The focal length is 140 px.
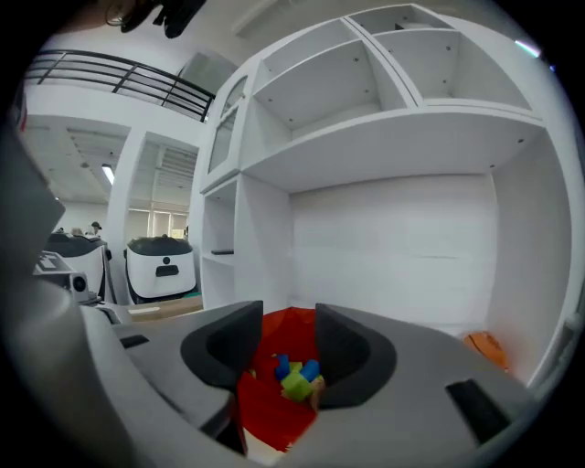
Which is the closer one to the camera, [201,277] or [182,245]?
[201,277]

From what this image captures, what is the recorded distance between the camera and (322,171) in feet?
1.082

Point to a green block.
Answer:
(295, 385)

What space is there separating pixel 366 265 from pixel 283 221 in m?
0.295

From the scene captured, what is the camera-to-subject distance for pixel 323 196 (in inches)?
17.45

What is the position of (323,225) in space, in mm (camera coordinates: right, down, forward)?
(97, -23, 441)

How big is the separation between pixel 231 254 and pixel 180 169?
3.064 metres

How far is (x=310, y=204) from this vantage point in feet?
1.542

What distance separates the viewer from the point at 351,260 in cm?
38.4

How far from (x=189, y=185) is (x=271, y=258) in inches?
149.40

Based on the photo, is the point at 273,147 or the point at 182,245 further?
the point at 182,245

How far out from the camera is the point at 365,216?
0.365 metres

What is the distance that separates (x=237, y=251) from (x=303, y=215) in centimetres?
25.7

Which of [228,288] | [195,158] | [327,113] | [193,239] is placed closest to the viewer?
[327,113]

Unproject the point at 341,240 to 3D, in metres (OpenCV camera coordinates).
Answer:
(0.145, 0.025, 0.405)

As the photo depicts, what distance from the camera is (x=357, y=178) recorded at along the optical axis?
1.154ft

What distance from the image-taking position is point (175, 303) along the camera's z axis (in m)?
0.601

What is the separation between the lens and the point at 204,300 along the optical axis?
473 mm

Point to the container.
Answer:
(260, 402)
